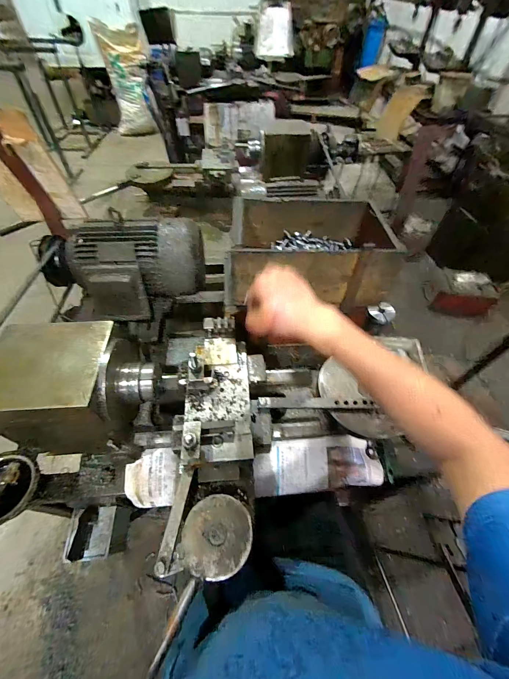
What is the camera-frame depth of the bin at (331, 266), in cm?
67.7
